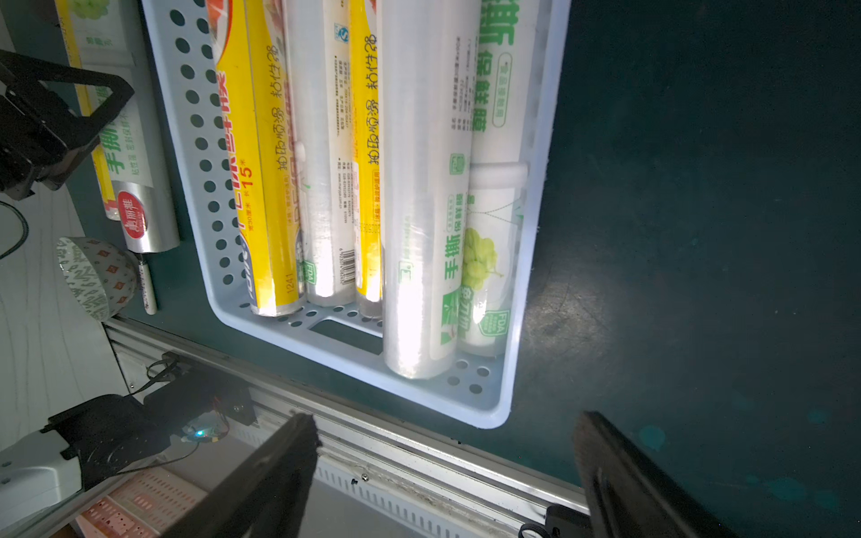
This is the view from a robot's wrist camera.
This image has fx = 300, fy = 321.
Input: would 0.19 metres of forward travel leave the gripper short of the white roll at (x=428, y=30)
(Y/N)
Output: N.
